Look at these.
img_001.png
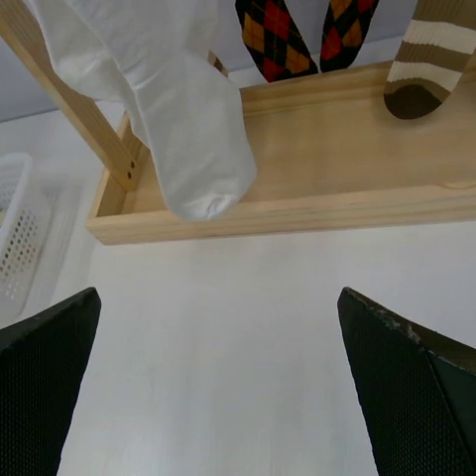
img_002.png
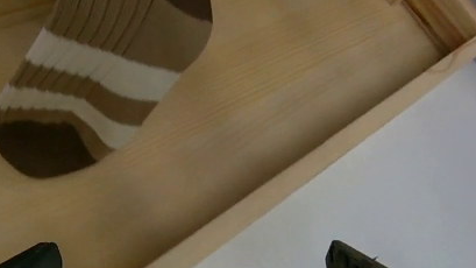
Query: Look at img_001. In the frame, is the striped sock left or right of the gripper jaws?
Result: Right.
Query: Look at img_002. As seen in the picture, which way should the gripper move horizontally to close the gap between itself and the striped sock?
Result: Left.
